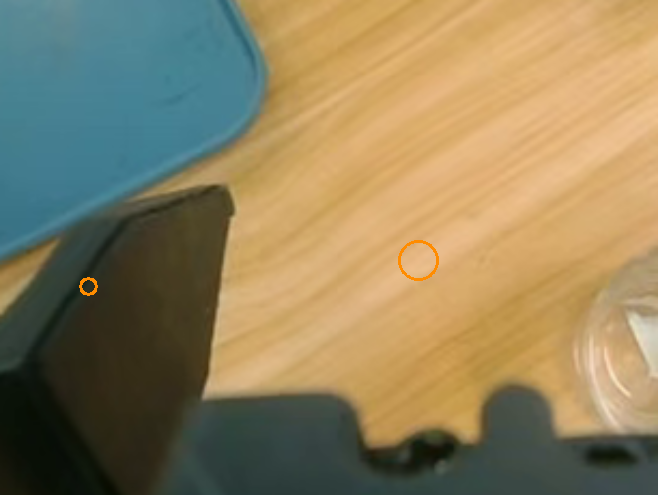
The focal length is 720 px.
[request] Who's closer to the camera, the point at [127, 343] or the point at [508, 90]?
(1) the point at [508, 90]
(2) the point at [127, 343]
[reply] (2)
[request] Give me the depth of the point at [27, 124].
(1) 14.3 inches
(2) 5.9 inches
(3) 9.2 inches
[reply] (1)
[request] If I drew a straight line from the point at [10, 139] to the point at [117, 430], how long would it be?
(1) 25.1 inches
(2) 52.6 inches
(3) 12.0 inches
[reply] (3)
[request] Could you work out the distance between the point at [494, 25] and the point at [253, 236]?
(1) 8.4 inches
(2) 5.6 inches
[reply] (2)
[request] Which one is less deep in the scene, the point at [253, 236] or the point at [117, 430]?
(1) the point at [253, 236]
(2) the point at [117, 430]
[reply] (2)
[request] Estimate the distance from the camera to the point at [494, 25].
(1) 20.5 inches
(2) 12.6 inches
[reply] (2)
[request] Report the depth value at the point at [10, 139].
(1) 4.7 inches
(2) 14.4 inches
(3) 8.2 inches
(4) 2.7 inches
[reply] (2)
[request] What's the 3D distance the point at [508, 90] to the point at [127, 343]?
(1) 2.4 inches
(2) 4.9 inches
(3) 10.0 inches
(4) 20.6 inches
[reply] (3)
